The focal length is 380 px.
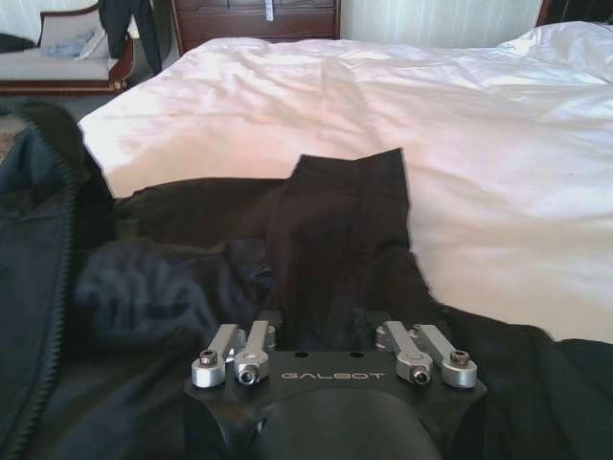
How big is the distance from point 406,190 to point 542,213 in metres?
0.157

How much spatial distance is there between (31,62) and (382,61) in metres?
2.739

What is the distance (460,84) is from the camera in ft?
2.718

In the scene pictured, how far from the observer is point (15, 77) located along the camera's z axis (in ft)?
8.517

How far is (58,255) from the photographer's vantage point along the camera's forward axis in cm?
21.2

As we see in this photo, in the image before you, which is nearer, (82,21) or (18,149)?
(18,149)

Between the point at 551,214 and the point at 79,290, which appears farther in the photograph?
the point at 551,214

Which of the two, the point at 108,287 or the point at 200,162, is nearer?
the point at 108,287

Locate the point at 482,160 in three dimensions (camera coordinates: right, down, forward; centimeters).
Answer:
(21.9, -8.8, 45.7)

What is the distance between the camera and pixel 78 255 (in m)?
0.218

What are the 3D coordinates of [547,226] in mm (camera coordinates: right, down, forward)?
(229, -5, 349)

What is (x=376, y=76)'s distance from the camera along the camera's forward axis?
2.841 ft

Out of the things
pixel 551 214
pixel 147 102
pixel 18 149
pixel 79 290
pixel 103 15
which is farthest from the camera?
pixel 103 15

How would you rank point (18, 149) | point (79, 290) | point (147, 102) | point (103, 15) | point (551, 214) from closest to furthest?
point (79, 290) → point (18, 149) → point (551, 214) → point (147, 102) → point (103, 15)

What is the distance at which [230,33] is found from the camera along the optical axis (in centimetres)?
264.3

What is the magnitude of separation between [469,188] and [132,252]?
0.345 metres

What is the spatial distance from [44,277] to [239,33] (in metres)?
2.839

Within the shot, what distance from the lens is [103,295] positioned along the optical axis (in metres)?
0.210

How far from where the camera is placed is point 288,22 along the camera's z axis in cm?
259.0

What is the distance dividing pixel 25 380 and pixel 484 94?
2.651 feet

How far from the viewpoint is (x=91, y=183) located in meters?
0.284

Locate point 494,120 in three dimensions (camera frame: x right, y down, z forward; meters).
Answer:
(0.290, -0.170, 0.565)

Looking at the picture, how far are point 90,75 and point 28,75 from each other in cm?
44.8
